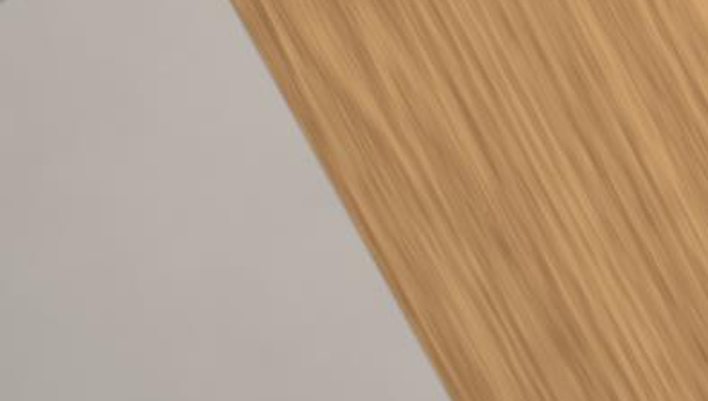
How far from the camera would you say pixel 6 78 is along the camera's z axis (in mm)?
300

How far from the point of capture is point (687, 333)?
0.27m

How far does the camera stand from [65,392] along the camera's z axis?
0.31 metres

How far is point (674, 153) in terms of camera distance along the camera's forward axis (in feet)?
0.87

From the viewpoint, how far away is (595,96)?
0.27 metres

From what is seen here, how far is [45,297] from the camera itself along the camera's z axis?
1.008ft

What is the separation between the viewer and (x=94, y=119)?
297 millimetres
